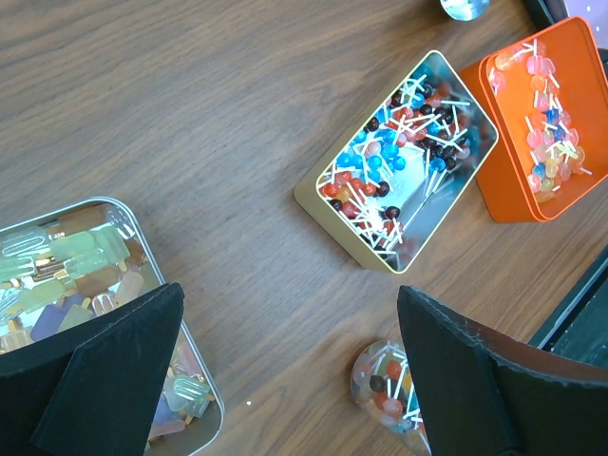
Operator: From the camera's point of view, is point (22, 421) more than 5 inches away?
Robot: no
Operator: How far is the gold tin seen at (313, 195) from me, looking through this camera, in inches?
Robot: 12.0 inches
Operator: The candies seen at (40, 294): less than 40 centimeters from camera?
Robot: yes
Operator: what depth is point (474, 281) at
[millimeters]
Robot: 423 millimeters
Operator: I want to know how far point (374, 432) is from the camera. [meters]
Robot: 0.369 meters
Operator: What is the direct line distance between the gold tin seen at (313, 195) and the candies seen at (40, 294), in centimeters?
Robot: 21.3 centimeters
